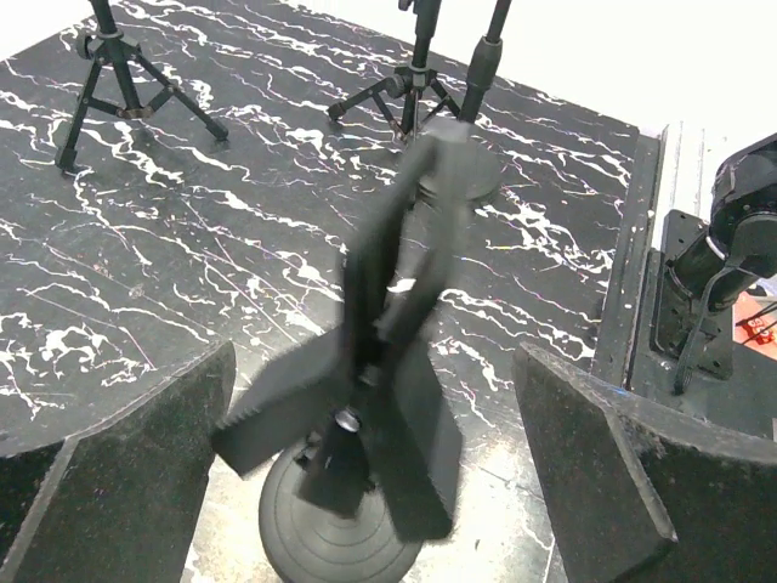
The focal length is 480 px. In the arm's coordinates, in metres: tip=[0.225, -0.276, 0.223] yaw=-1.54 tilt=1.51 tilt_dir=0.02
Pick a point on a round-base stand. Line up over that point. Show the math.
Round-base stand: at (311, 545)
Going straight down, the gripper lands at: (336, 508)
Gap right in the image ≈ -0.015 m
Gap up in the image ≈ -0.025 m
Image right, in the arm's axes = (cos(yaw), sin(yaw)) = (cos(-1.54), sin(-1.54)) = (0.031, -1.000)
Image up, in the arm's axes = (-sin(yaw), cos(yaw)) = (1.000, 0.031)
Move = gap right * image right + gap up * image up = -0.015 * (0.031, -1.000) + (-0.025) * (1.000, 0.031) = (-0.025, 0.014) m
Goal = tip + move = (0.225, -0.276) + (-0.025, 0.014) = (0.200, -0.262) m
Length of the move = sqrt((-0.025)^2 + 0.014^2) = 0.029 m
Lined up to begin with (within 0.02 m)? 0.029 >= 0.02, so no
